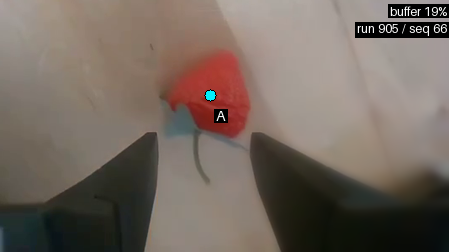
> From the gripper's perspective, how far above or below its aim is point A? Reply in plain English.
Target offset 2.0 cm up.
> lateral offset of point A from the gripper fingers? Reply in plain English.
0.1 cm left, approximately.
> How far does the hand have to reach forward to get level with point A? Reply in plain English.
0.8 cm more.
